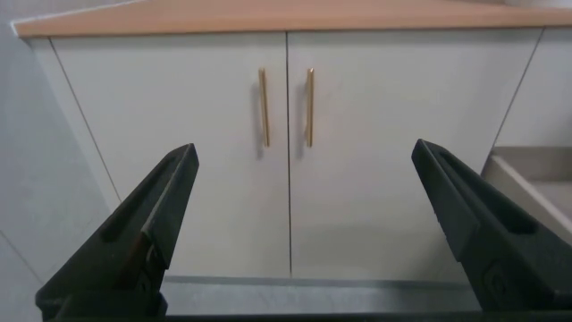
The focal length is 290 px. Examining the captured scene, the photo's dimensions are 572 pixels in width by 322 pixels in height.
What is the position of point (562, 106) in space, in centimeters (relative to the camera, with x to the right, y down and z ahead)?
(49.9, -10.3, 51.9)

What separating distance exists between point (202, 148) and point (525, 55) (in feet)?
1.942

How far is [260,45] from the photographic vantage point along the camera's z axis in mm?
475

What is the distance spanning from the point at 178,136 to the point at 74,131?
21.6cm

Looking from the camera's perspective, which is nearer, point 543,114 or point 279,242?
point 543,114

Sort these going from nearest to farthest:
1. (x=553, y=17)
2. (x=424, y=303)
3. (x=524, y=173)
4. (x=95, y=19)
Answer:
(x=553, y=17) → (x=95, y=19) → (x=524, y=173) → (x=424, y=303)

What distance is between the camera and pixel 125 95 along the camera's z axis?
53.5cm

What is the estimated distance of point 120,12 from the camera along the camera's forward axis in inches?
22.73

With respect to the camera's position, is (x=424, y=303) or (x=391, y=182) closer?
(x=391, y=182)

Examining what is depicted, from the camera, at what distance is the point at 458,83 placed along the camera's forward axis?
0.500 metres

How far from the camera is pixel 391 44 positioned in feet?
1.533

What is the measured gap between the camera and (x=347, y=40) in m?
0.466

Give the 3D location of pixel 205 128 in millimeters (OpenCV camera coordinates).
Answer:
(-156, -70, 567)

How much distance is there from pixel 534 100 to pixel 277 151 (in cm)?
47.4

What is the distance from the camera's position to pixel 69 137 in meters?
0.576

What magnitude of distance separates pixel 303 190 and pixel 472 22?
1.377 feet

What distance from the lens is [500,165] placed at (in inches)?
22.68

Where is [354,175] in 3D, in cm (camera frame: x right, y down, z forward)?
(14.6, 2.4, 61.8)

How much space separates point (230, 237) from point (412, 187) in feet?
1.480

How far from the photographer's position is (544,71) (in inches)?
19.06

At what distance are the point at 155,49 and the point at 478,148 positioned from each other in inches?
24.67

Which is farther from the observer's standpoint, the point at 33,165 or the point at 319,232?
the point at 319,232

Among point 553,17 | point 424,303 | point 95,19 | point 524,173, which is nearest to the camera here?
point 553,17
